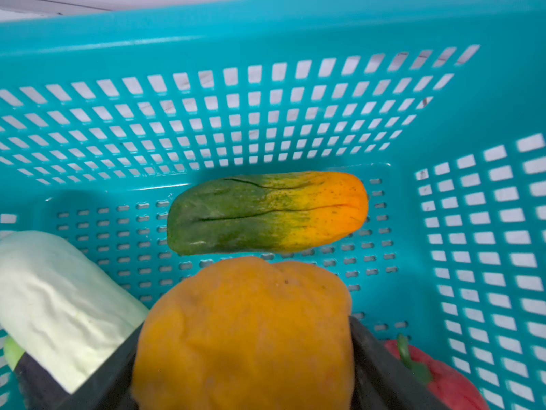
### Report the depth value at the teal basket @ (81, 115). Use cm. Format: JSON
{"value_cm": 11.5}

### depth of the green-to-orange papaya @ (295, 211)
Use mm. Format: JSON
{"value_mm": 132}

